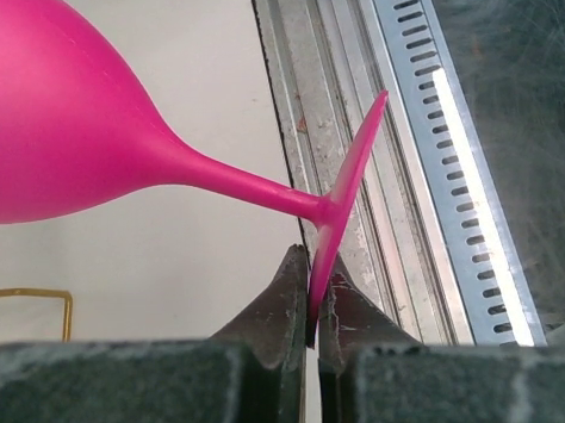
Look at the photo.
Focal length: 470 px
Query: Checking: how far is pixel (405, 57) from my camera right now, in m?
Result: 0.320 m
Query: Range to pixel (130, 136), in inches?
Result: 4.9 in
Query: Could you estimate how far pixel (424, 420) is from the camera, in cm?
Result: 3.1 cm
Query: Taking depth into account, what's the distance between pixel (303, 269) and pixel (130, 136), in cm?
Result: 5.8 cm
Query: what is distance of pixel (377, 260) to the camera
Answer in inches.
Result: 11.9 in
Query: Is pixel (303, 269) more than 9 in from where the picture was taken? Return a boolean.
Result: false
